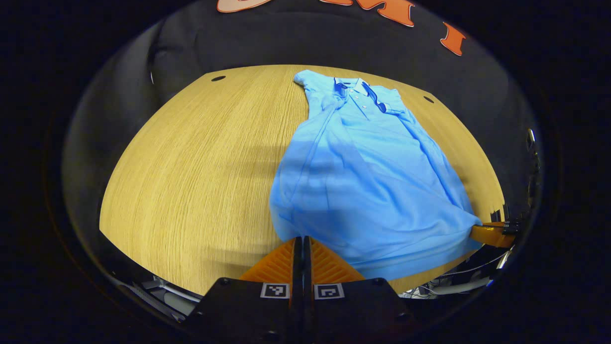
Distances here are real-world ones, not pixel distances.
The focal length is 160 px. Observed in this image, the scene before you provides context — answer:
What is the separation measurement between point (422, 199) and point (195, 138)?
1.304 ft

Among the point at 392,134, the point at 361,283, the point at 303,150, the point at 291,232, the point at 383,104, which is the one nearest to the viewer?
the point at 361,283

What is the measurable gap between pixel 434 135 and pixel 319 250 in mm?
398

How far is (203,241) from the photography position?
5.84 inches

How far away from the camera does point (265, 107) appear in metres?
0.298

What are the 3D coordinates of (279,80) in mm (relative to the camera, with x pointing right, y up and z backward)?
(-72, 299, -386)

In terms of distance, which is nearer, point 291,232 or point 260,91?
point 291,232

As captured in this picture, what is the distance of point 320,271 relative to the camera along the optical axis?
0.287 ft

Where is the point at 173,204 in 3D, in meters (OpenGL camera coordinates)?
(-0.192, -0.053, -0.168)

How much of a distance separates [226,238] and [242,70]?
63.5cm

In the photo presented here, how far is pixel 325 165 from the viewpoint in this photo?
0.205 m

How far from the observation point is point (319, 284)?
0.066 m

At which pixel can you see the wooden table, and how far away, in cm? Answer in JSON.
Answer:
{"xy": [198, 165], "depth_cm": 20.9}

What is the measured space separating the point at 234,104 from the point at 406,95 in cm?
55.2

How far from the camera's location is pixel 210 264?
0.132m

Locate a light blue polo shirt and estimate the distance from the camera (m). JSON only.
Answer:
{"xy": [362, 175], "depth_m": 0.195}

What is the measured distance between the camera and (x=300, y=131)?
23.7 cm

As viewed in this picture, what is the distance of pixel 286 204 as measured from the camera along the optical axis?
0.176 metres

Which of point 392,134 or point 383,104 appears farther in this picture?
point 383,104
